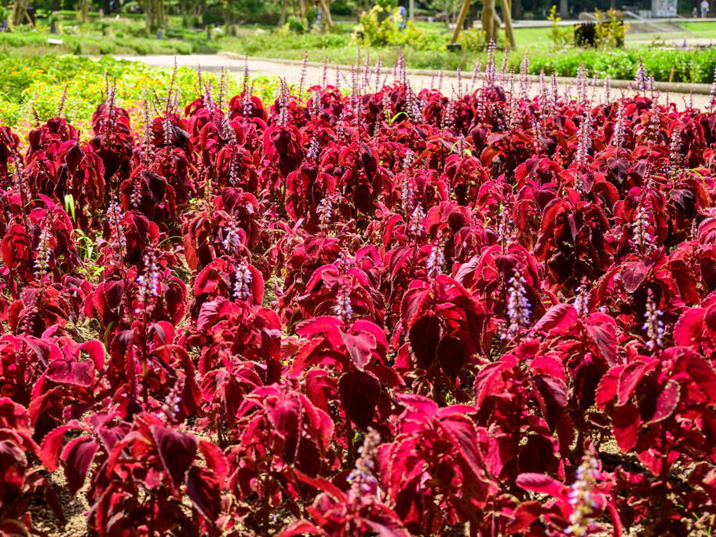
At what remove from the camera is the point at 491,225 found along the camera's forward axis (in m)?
5.01

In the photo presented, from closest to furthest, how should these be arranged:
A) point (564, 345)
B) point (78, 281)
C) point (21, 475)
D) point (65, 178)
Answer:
point (21, 475)
point (564, 345)
point (78, 281)
point (65, 178)

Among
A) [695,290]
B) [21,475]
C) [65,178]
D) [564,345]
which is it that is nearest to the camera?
[21,475]

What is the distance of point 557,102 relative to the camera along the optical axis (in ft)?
22.7

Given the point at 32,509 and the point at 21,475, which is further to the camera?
the point at 32,509

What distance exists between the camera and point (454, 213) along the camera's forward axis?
139 inches

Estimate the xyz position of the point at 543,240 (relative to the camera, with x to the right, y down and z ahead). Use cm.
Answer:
(81, -12, 333)

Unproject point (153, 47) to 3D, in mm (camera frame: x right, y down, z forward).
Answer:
(-9956, -10761, 37125)

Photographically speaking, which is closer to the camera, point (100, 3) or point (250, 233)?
point (250, 233)

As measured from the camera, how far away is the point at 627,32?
6137 centimetres

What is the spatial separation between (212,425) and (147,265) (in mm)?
653

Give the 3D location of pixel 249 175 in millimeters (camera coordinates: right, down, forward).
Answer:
(-652, -558, 4571)

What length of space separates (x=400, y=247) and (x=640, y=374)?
4.78 feet

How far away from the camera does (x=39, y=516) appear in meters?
2.43

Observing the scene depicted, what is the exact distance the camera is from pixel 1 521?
183 centimetres

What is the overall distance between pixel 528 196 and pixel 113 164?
2.60 m

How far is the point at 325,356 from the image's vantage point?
2.14 metres

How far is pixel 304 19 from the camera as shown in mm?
35923

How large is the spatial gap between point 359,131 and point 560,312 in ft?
10.7

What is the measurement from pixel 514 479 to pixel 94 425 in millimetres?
1119

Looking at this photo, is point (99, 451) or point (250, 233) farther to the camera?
point (250, 233)

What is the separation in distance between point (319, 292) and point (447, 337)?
618 millimetres

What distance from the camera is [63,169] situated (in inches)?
171
